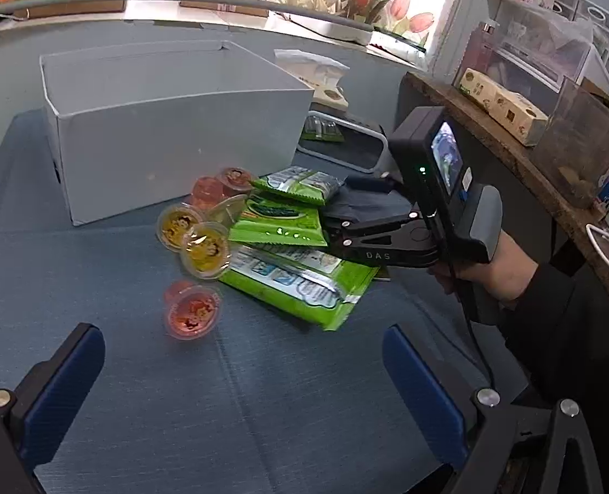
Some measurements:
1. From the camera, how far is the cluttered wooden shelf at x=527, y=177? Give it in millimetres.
Somewhere near 534 millimetres.
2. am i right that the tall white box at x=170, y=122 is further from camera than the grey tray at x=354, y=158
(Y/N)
N
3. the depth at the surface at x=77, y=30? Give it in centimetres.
39.4 centimetres from the camera.
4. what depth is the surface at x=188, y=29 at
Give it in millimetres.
The depth is 496 millimetres.
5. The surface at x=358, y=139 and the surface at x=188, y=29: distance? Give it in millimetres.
Somewhere around 370 millimetres.
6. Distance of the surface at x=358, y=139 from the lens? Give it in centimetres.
47.5 centimetres, roughly.
